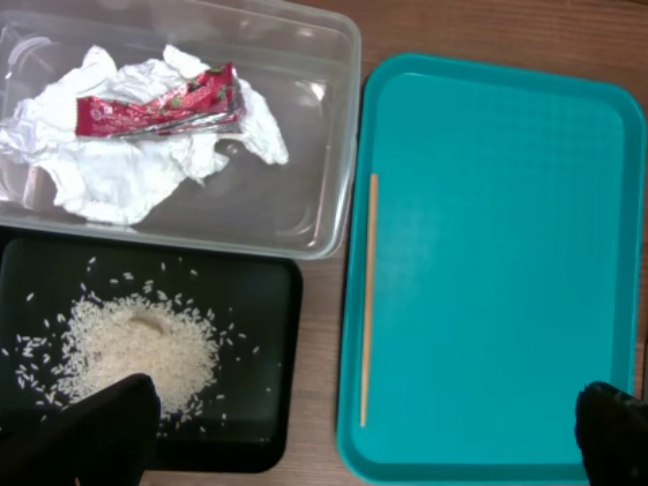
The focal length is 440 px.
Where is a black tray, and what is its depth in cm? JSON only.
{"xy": [15, 263], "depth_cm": 37.7}
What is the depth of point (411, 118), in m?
0.44
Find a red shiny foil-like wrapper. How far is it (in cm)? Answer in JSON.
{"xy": [201, 105], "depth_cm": 36.2}
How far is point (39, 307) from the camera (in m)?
0.38
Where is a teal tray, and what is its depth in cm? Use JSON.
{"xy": [501, 147], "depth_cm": 45.2}
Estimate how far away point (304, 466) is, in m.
0.41
